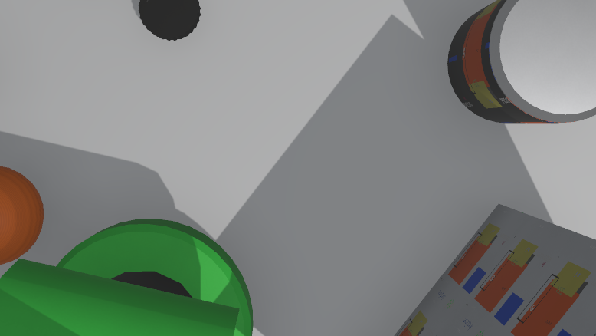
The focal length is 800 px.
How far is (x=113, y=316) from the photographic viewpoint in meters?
0.352

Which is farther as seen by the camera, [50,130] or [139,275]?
[50,130]

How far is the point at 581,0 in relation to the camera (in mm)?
391

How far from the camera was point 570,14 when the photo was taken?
1.285ft

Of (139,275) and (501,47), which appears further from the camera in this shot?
(139,275)

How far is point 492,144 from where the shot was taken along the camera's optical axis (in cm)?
50.5

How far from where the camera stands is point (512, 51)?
392 millimetres

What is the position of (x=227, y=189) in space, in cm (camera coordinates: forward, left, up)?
(50.4, 4.4, -1.3)

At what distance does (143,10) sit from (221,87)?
67mm

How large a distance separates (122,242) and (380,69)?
19.1 centimetres

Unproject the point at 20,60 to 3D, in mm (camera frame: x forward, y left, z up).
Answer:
(497, 174, 68)

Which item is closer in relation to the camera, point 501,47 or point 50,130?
point 501,47

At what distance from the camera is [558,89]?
0.394 meters

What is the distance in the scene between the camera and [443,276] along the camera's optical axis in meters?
0.503

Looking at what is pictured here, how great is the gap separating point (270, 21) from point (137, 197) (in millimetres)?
139

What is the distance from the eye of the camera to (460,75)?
1.535 feet

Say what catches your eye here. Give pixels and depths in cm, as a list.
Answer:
- can (543,52): 39.3 cm
- cap (169,9): 48.2 cm

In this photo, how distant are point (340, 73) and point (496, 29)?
0.129 metres
